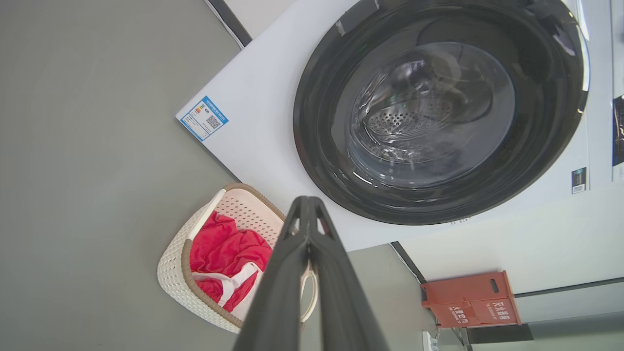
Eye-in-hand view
width (the blue-edged label at column 204, row 118):
7 centimetres
range the white washing machine at column 395, row 106 to the basket at column 239, row 203:
37 centimetres
the blue-edged label at column 204, row 118 observed depth:
53 centimetres
